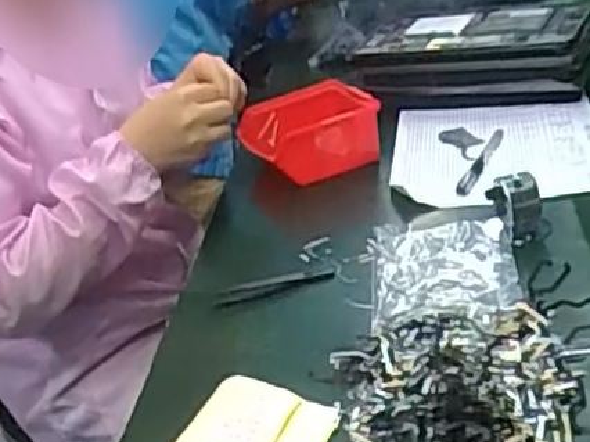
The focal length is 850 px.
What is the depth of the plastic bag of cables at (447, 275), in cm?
71.6
